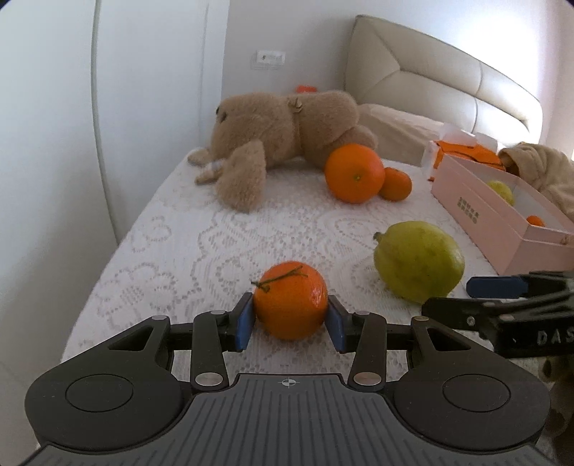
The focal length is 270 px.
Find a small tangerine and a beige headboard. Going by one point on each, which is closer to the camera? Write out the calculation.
Small tangerine: at (290, 300), depth: about 12.4 cm
Beige headboard: at (431, 78), depth: about 125.8 cm
Comparison: 12.4 < 125.8
Closer: small tangerine
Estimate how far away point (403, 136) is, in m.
0.851
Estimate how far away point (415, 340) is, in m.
0.079
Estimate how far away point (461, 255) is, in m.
0.162
